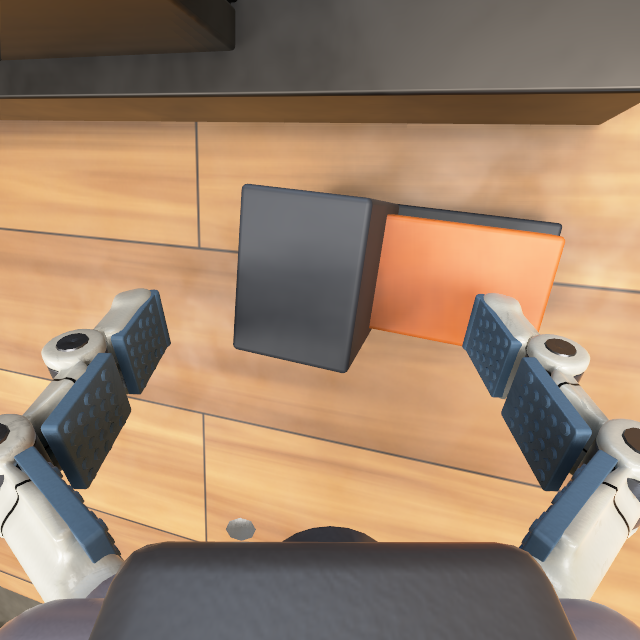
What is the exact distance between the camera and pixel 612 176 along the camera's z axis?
20.1 cm

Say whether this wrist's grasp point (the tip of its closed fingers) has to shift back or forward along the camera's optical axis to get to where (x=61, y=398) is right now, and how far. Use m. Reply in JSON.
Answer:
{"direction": "back", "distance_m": 0.048}

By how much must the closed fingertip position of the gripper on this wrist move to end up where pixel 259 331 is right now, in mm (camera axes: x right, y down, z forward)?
(-21, 5, 4)

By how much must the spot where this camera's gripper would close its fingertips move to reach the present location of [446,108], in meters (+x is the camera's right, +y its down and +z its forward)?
(0.059, -0.097, 0.043)

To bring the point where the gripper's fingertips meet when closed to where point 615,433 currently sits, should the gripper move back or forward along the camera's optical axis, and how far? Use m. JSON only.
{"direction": "back", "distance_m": 0.057}

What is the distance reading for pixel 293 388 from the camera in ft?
0.934

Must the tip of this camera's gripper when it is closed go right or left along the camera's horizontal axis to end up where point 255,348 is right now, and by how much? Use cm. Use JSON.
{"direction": "left", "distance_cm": 2.3}

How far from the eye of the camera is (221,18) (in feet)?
0.544

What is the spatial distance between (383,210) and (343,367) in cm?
6.1

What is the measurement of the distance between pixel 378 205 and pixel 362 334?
0.051m

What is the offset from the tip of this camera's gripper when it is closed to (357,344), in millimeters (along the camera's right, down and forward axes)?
(15, 10, 10)

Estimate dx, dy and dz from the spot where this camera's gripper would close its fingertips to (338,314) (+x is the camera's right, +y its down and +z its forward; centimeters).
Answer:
(0.7, -0.1, -0.6)

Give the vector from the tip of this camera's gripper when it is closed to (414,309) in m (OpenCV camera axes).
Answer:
(0.041, -0.004, 0.029)

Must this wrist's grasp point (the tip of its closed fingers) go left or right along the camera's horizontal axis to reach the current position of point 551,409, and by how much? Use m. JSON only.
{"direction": "right", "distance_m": 0.055}

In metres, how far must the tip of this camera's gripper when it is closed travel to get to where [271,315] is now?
0.017

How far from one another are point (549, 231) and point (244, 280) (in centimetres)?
14.7

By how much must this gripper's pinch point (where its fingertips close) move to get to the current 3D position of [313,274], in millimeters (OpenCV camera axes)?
(-1, -14, -7)

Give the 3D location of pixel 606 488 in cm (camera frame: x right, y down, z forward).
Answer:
(5.3, 3.1, 7.3)

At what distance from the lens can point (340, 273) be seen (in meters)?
0.130

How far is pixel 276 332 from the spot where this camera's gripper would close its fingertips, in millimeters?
16
